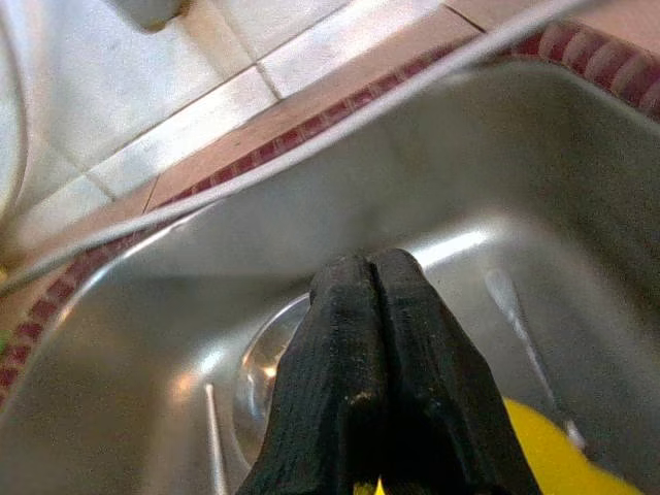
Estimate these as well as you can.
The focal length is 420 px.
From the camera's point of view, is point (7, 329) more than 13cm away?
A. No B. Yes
B. Yes
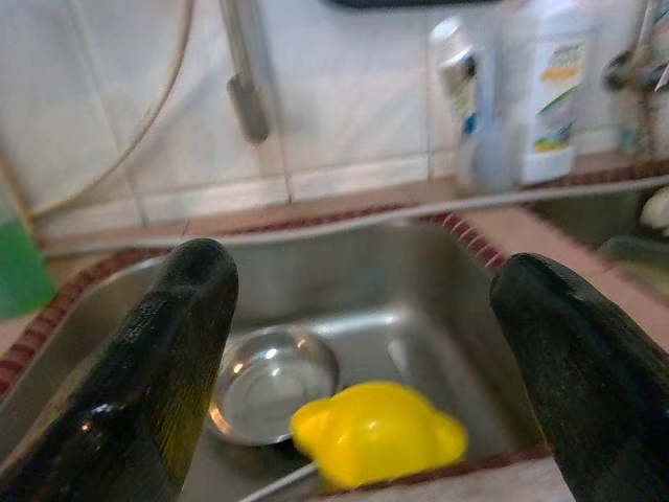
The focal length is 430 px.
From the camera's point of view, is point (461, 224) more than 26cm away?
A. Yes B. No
A. Yes
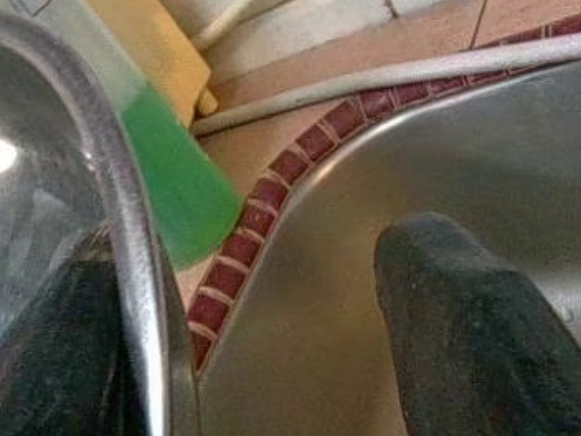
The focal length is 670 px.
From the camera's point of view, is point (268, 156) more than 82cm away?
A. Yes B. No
B. No
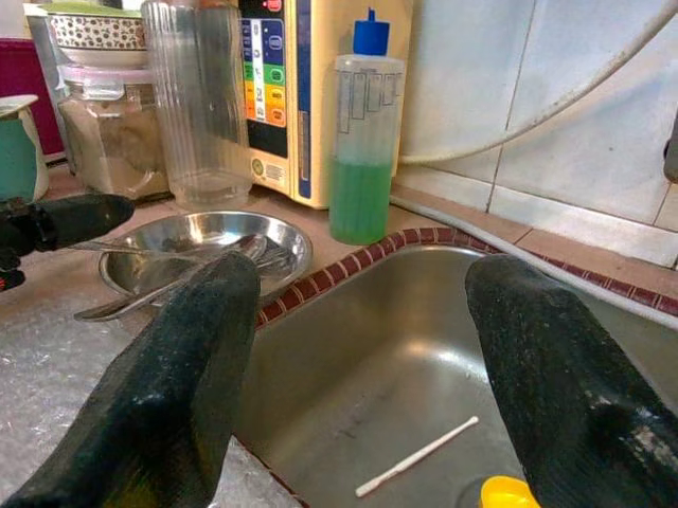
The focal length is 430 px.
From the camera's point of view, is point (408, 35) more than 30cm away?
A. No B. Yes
B. Yes
